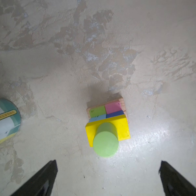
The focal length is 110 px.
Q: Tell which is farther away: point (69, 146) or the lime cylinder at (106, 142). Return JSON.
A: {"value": "point (69, 146)"}
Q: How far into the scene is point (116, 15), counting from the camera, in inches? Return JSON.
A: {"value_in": 8.0}
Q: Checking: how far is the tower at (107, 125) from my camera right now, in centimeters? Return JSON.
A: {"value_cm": 14.6}
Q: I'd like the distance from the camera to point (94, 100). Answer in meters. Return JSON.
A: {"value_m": 0.229}
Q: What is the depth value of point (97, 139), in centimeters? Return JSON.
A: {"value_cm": 13.4}
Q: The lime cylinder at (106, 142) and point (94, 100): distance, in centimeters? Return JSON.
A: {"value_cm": 10.9}
